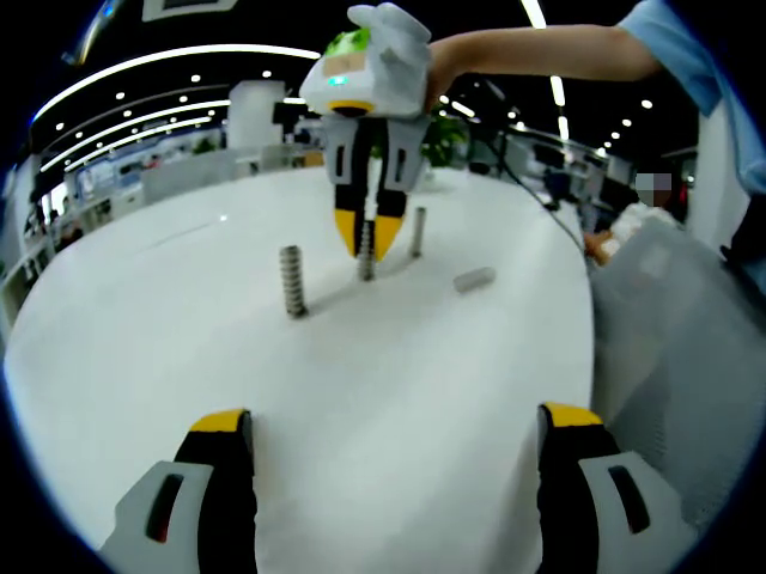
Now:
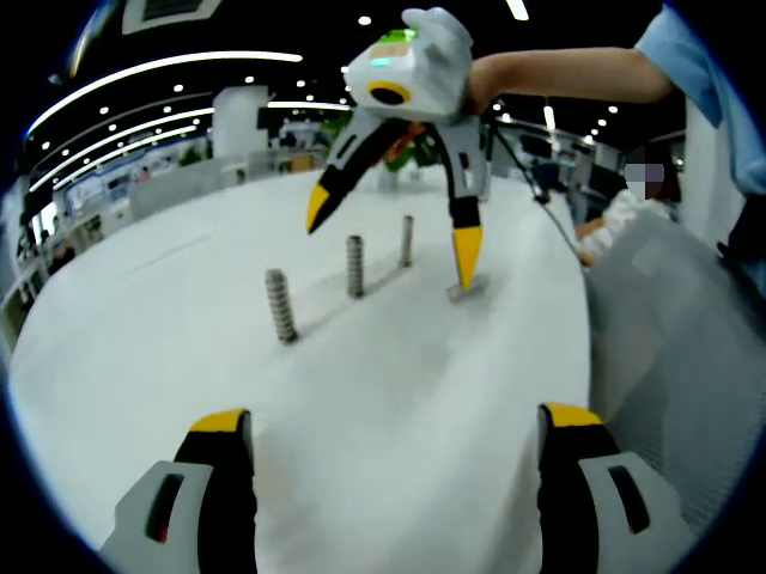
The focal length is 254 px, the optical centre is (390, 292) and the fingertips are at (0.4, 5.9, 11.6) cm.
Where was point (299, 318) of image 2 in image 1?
[309, 294]
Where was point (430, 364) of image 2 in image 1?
[435, 355]
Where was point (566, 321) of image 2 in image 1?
[570, 320]
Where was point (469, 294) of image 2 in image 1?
[476, 287]
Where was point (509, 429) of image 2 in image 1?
[510, 425]
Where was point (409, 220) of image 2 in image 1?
[422, 212]
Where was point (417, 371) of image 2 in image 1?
[422, 361]
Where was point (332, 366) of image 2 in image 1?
[339, 344]
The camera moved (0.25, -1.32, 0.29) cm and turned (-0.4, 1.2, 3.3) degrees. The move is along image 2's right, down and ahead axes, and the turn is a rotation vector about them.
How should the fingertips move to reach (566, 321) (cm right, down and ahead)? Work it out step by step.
Match in image 1: (570, 320)
Lens distortion: too large to triangulate
Depth: about 21.7 cm
Right of the camera: about 18.3 cm
Down from the camera: about 3.0 cm
From the fingertips = (right, down, depth) - fingertips = (18.3, 3.0, 21.7) - (0.4, 5.9, 11.6) = (17.9, -2.9, 10.1) cm
Is that point where the fingertips would close? no
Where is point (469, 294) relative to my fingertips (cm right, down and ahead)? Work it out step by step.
Match in image 1: (476, 287)
Lens distortion: small
Without the rotation = (476, 287) rotated by (0.4, -1.2, -3.3) degrees = (470, 281)
Parallax in y = 281 - 294 = -13 px
Pixels from centre = 281 - 292 = -11 px
Depth = (focal length * move down - pixels from centre * move ahead) / parallax = (254 * (-1.32) - (-11) * 0.29) / (-13) = (-335.28 - (-3.19)) / (-13) = -332.09 / (-13) = 25.5 cm
Right of the camera: about 8.2 cm
Down from the camera: about 0.2 cm
From the fingertips = (right, down, depth) - fingertips = (8.2, 0.2, 25.5) - (0.4, 5.9, 11.6) = (7.8, -5.7, 13.9) cm
Is that point where the fingertips would close? no
